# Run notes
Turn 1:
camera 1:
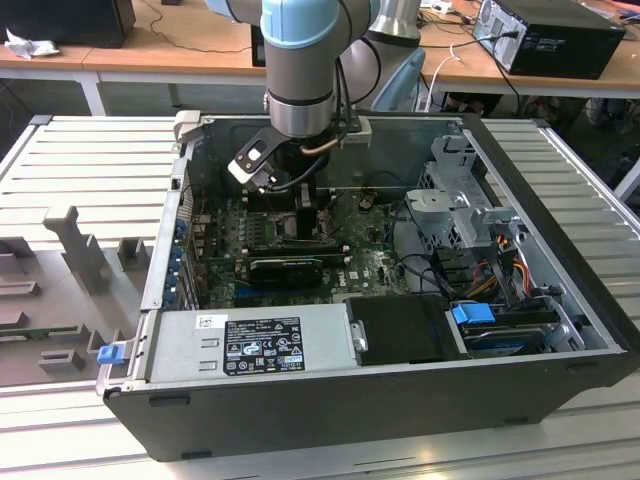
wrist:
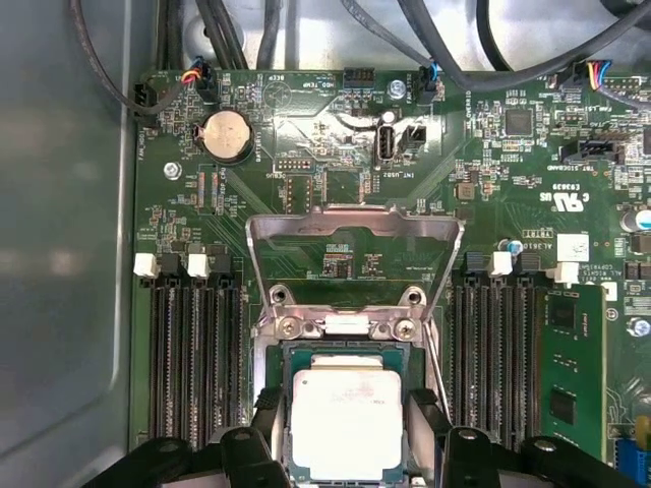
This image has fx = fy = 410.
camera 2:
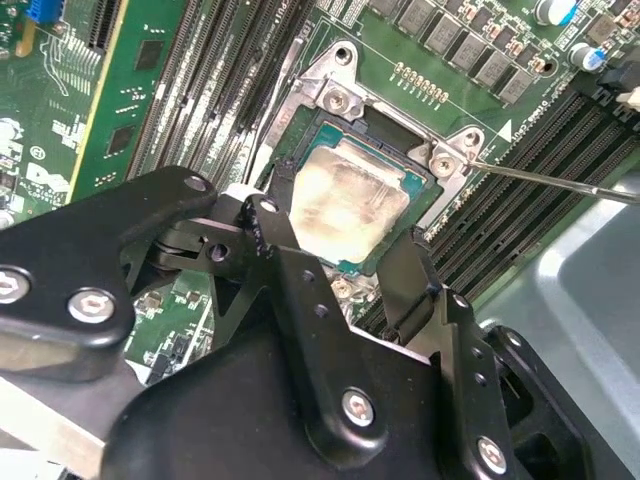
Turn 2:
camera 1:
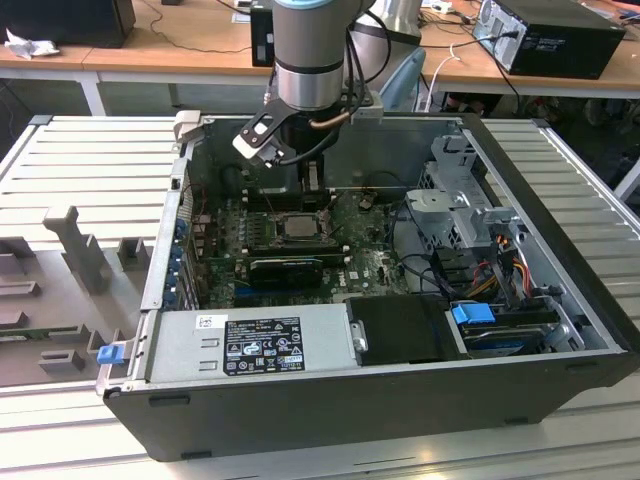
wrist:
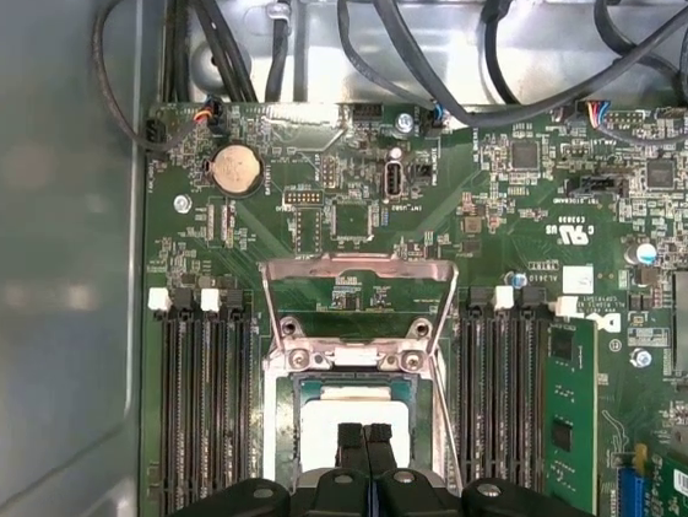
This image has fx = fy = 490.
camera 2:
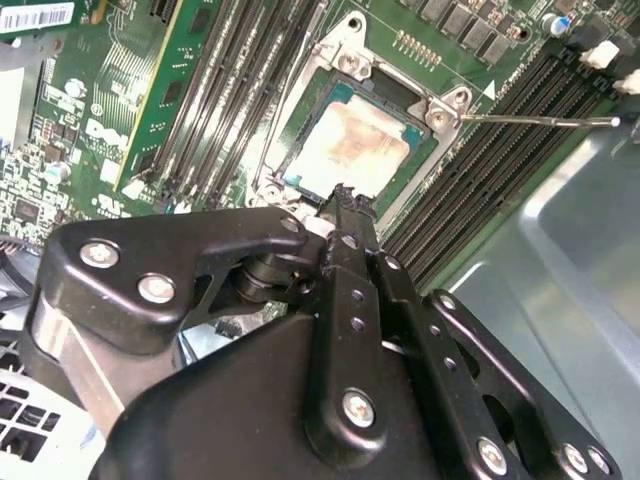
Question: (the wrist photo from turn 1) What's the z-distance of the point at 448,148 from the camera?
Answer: About 169 millimeters.

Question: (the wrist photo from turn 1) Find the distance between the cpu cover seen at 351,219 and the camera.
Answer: That's 171 millimeters.

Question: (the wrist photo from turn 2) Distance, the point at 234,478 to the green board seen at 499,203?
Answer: About 160 millimeters, straight-line.

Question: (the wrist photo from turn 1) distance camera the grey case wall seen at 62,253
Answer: It's roughly 129 millimeters from the lens.

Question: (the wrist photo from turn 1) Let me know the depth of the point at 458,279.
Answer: I'd say 166 millimeters.

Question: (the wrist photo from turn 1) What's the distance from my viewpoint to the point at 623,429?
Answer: About 163 millimeters.

